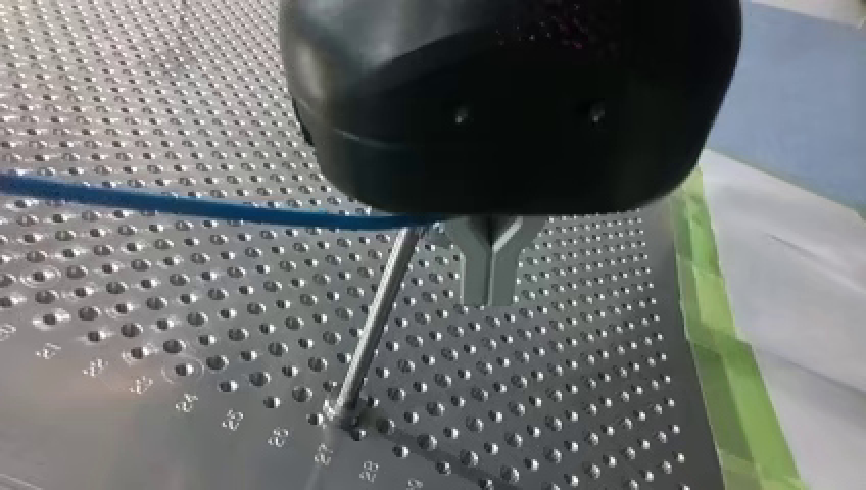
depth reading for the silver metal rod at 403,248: 9 inches
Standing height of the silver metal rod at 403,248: 4 inches
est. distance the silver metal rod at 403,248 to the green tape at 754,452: 10 inches
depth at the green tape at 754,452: 14 inches
